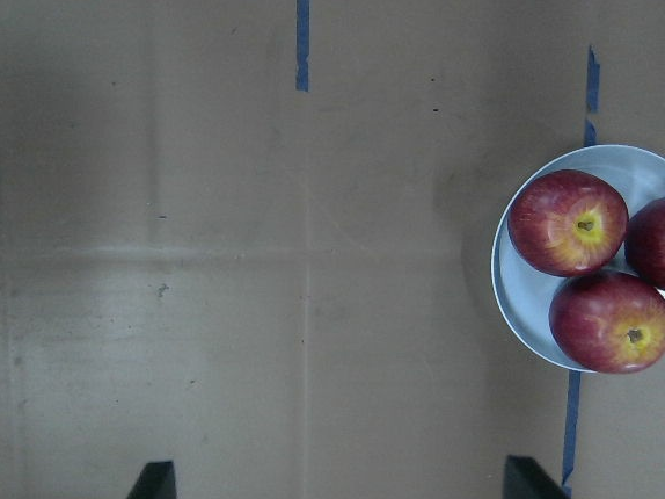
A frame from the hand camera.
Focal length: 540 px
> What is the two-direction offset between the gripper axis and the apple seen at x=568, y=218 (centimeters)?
18 right, 8 up
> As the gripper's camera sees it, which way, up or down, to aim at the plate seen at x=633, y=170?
up
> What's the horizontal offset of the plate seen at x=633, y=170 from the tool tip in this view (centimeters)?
26 right
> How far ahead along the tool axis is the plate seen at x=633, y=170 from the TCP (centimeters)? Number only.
29
